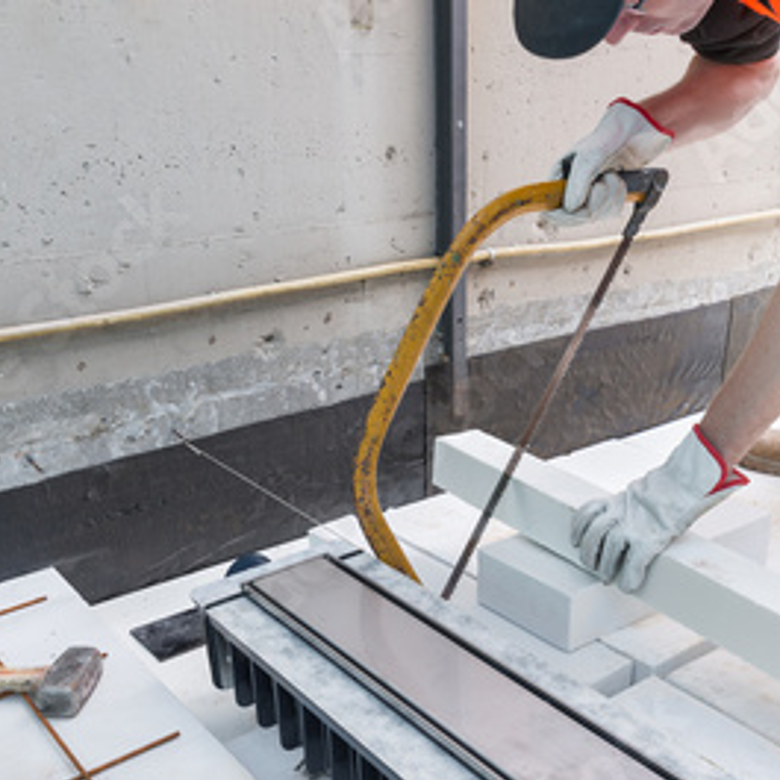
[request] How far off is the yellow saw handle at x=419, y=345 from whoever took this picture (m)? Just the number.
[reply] 1.26
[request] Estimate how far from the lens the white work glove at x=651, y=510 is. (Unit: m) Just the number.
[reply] 1.31
